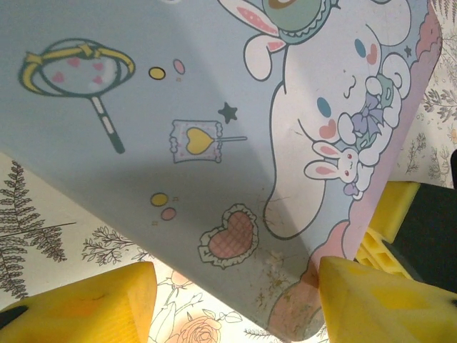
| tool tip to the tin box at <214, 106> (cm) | 6 |
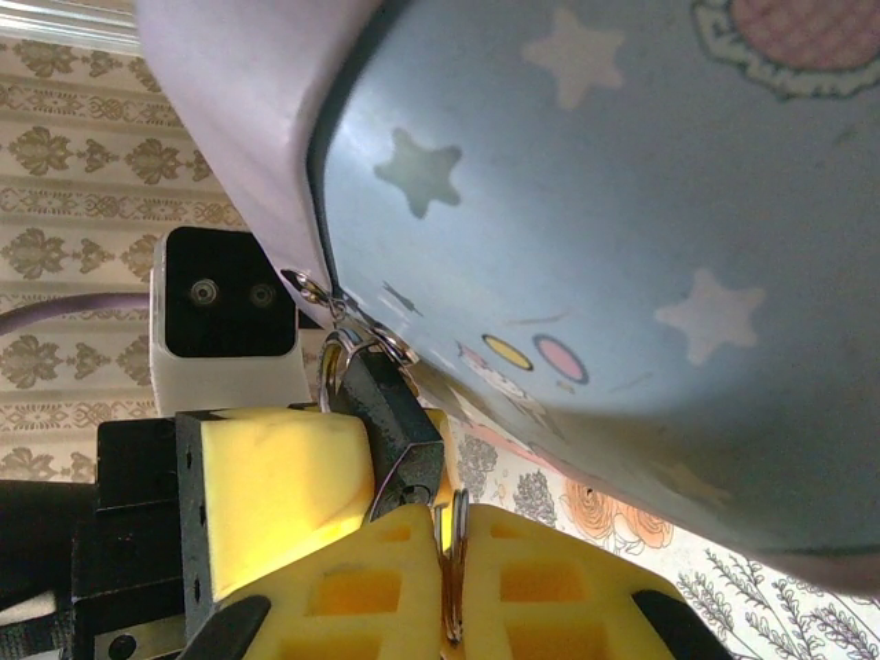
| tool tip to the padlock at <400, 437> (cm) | 2 |
